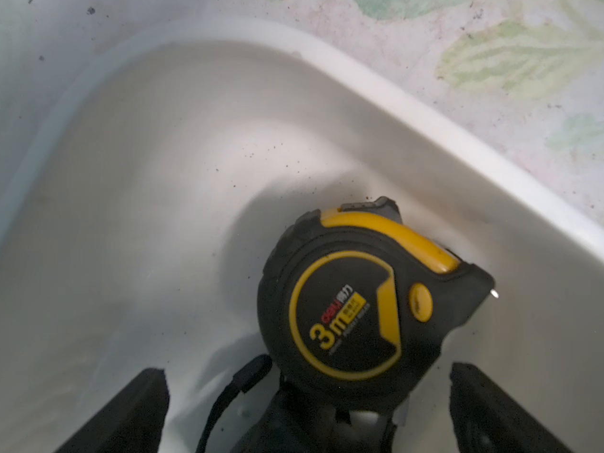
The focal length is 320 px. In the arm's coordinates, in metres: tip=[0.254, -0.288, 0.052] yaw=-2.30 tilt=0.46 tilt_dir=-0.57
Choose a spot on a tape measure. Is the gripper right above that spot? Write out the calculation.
Tape measure: at (366, 295)
Spot straight below the gripper: (307, 366)
Error right in the picture ≈ 0.017 m
Error up in the picture ≈ 0.021 m
Picture right, in the arm's axes = (cos(yaw), sin(yaw)) = (cos(-2.30), sin(-2.30)) = (-0.666, -0.746)
Picture up, in the arm's axes = (-sin(yaw), cos(yaw)) = (0.746, -0.666)
Move = error right * picture right + error up * picture up = 0.017 * (-0.666, -0.746) + 0.021 * (0.746, -0.666) = (0.004, -0.027) m
Target = tip + move = (0.254, -0.288) + (0.004, -0.027) = (0.258, -0.315) m
Distance to move = sqrt(0.004^2 + (-0.027)^2) = 0.027 m
Lined up (within 0.02 m)? 0.027 >= 0.02, so no
